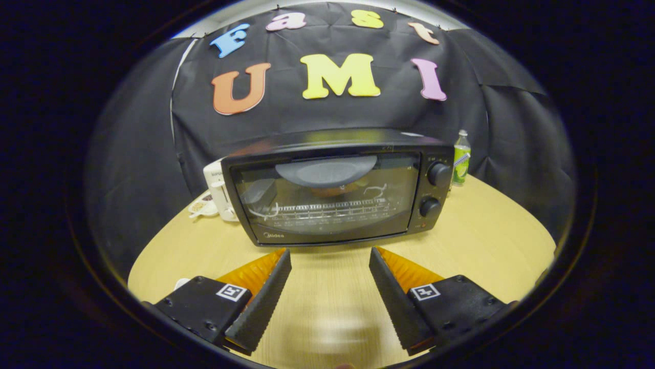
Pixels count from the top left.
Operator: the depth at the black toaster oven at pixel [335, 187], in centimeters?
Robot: Maybe 17.7 centimeters.
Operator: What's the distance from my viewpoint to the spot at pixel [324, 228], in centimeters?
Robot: Its depth is about 20.6 centimeters.
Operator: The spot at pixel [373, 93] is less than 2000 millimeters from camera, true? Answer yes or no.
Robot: Yes.
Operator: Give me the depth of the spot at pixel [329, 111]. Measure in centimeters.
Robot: Depth: 69.2 centimeters.
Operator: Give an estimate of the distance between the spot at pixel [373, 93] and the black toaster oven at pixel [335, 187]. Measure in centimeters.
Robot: I get 74.2 centimeters.
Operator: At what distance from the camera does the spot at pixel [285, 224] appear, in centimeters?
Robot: Estimated at 19.9 centimeters.
